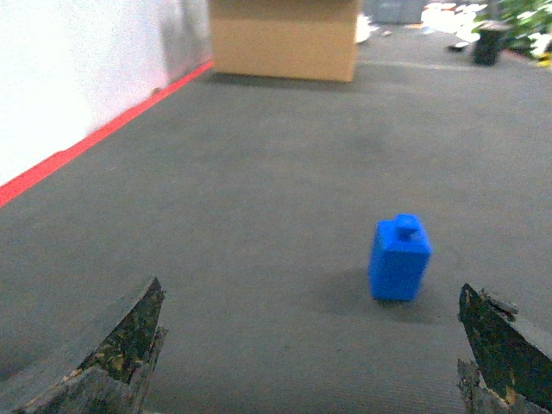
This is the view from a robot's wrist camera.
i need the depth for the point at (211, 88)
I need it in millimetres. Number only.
1028
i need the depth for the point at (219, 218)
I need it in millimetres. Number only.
478
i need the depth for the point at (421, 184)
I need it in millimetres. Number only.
570
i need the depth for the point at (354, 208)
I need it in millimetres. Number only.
504
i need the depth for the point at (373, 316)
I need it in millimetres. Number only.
344
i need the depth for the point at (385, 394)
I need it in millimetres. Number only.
284
